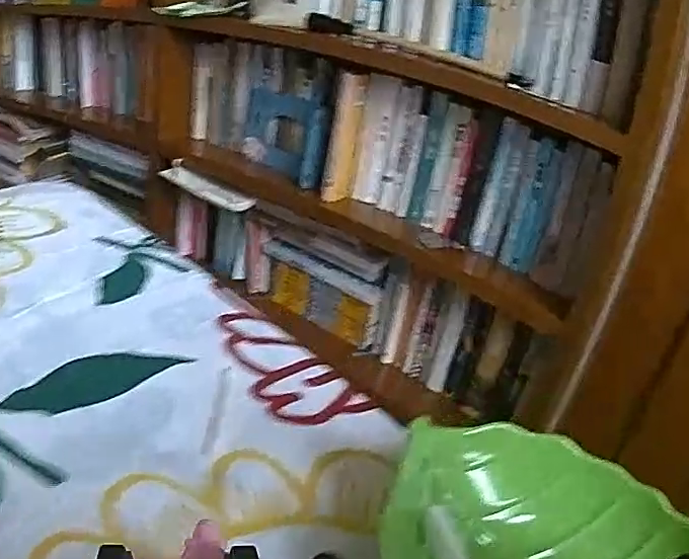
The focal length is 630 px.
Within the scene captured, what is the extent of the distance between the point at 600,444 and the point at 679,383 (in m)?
0.191

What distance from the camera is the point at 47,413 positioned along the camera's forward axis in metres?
0.279

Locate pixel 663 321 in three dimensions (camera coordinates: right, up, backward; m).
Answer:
(0.508, -0.040, -0.898)

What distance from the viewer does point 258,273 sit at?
1.166m

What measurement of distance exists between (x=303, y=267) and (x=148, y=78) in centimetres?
48.4

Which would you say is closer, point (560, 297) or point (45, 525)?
point (45, 525)

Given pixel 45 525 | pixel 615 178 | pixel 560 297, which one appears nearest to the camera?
pixel 45 525

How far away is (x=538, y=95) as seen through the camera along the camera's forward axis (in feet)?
2.476

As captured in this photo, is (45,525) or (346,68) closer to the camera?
(45,525)

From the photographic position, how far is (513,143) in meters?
0.834

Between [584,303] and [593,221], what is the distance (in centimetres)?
11.8

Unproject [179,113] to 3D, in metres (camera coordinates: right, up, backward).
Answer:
(-0.291, 0.318, -1.121)

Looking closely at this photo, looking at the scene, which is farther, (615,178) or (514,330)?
(514,330)

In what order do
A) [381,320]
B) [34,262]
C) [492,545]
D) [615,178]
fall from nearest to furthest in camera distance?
[492,545], [34,262], [615,178], [381,320]

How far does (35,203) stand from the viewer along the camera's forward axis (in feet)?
1.563

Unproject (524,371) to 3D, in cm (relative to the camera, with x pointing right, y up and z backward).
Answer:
(27.2, -12.5, -90.6)

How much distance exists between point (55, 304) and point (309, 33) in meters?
0.658

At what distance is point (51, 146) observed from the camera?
132.5cm

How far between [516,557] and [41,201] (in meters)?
0.442

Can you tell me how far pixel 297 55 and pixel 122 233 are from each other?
0.625 m

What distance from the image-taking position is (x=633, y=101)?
0.713 metres

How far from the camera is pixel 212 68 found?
108.0cm

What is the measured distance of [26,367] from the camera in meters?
0.305
